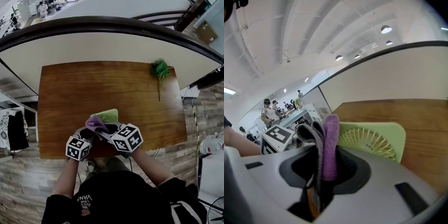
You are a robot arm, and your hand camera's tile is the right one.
- Depth reading at the cloth at (328, 144)? In centimeters, please.
- 9.3 cm
- Does the spot at pixel (326, 72) lie farther from the camera than the spot at pixel (323, 97)?
- Yes
- Depth to the spot at pixel (301, 104), please. In centimeters, please.
- 167.2 cm
- Distance of the spot at pixel (323, 134) from the lens? In centimeters, please.
- 9.7 cm
- distance from the cloth at (328, 144) to the spot at pixel (301, 104)? In centimeters, please.
- 185.3 cm
- Looking at this photo, is the spot at pixel (346, 126) farther from the camera than the spot at pixel (295, 116)?
- No
- Would the spot at pixel (327, 129) be more than 6 cm from the camera in this shot?
- Yes
- Between the spot at pixel (346, 126) and the spot at pixel (326, 72), how far is it? In centimeters, please.
- 572.5 cm
